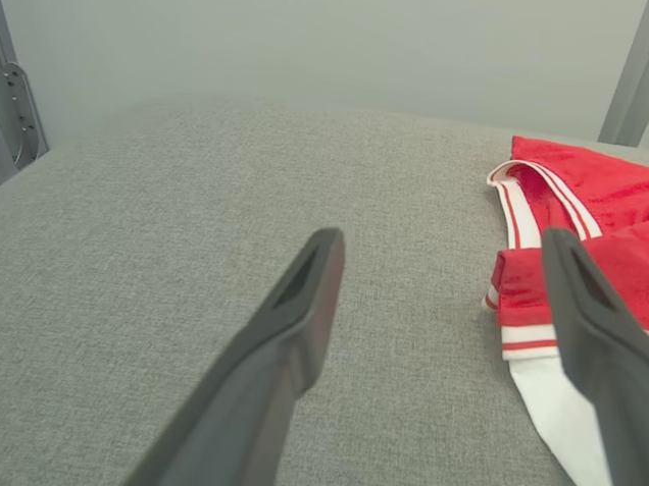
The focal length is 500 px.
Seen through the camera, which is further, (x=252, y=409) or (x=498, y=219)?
(x=498, y=219)

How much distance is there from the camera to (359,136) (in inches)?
17.58

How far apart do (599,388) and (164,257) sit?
27.9cm

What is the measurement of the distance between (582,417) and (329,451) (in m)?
0.117

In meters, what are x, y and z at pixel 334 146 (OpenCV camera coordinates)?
(0.009, -0.083, 0.426)

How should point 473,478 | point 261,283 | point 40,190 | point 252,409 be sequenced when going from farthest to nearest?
point 40,190
point 261,283
point 473,478
point 252,409

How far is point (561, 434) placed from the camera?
0.216 metres

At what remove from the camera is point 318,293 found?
9.1 centimetres

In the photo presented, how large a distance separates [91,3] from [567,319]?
2.955ft

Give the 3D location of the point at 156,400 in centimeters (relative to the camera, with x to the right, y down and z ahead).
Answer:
(-7.4, 7.1, 24.5)

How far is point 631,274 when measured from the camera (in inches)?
9.59

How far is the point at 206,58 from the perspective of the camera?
2.678ft

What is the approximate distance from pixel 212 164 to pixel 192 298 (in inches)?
5.67

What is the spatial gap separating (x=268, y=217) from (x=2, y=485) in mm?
189

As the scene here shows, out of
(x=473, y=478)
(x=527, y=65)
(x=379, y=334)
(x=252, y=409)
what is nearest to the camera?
(x=252, y=409)

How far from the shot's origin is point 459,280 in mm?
293

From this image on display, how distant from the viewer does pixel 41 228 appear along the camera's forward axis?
34.2 centimetres

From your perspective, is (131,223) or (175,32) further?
(175,32)

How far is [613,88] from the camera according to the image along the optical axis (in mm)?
705

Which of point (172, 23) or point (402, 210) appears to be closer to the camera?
point (402, 210)

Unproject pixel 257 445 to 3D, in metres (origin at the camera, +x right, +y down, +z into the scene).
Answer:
(-0.009, 0.028, 0.072)

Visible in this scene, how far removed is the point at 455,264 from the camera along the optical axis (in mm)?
303

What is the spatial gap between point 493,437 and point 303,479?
8.6 cm
